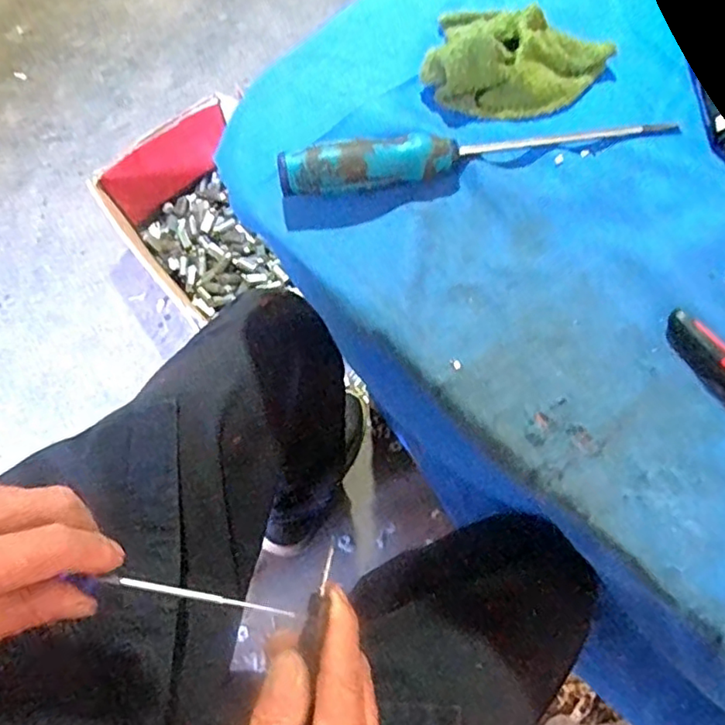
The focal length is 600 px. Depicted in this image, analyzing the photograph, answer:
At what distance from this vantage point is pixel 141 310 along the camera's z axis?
1.056 meters

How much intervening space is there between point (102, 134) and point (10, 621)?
112.3 cm

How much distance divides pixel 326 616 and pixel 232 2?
1.369 m

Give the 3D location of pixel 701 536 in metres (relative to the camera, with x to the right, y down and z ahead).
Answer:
(0.169, 0.087, 0.300)

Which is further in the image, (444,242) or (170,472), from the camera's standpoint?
(170,472)

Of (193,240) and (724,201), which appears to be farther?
(193,240)

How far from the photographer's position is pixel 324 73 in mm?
405

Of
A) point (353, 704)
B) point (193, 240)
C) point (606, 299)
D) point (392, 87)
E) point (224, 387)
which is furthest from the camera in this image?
point (193, 240)

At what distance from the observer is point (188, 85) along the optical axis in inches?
48.25

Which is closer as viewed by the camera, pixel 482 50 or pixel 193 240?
pixel 482 50

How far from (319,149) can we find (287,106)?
64 mm

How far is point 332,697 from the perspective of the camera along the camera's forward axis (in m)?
0.281

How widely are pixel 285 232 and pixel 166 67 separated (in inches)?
42.69

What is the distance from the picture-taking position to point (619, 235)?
1.172 feet

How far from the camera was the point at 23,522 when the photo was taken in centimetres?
26.4

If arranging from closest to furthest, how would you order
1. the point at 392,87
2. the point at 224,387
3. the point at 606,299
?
1. the point at 606,299
2. the point at 392,87
3. the point at 224,387

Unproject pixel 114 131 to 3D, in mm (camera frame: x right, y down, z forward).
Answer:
(-488, -454, 1183)

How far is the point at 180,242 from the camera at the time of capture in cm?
103.5

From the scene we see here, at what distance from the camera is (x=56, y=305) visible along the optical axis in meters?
1.061

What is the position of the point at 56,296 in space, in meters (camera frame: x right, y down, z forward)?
(-0.543, -0.118, 1.070)

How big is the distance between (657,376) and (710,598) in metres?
0.113

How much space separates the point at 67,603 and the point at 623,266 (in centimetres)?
34.3

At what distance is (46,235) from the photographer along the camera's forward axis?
110.7 centimetres
